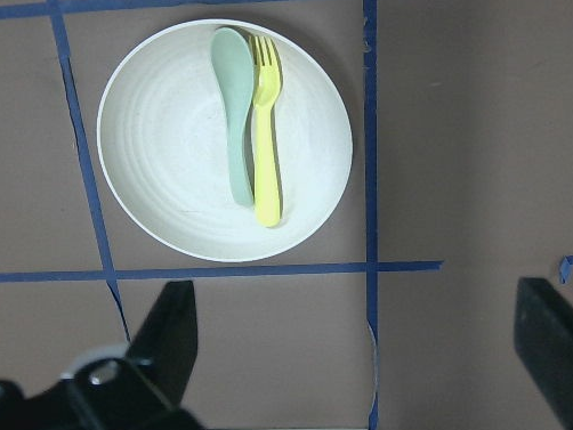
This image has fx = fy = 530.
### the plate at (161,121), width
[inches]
8 in

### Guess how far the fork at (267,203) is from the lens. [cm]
44 cm

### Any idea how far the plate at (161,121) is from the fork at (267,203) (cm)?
11 cm

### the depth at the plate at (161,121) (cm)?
44 cm

